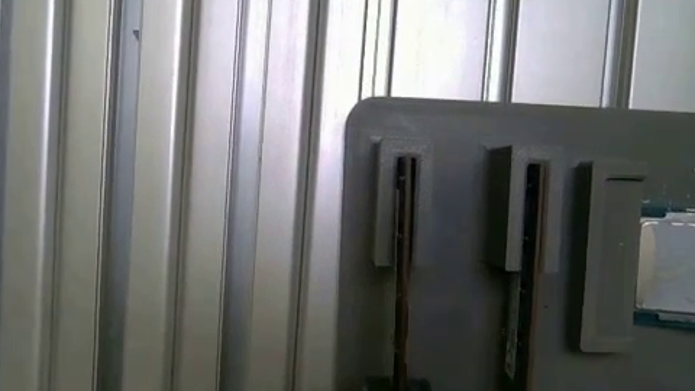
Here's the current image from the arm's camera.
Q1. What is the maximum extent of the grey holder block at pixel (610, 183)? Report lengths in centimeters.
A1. 5.8

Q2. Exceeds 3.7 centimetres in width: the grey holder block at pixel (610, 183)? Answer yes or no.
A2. No.

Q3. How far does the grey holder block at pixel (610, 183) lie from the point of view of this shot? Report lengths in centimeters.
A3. 17.1

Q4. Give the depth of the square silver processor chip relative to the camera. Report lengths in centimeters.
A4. 17.1

